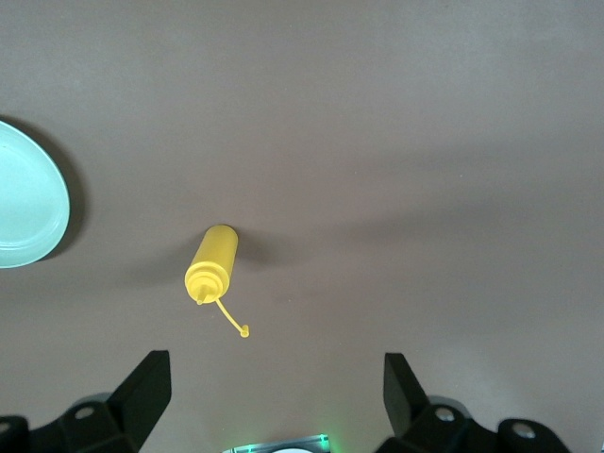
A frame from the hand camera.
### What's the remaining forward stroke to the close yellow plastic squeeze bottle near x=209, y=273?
20.9 cm.

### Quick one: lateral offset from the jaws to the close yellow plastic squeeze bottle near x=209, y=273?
8.4 cm to the left.

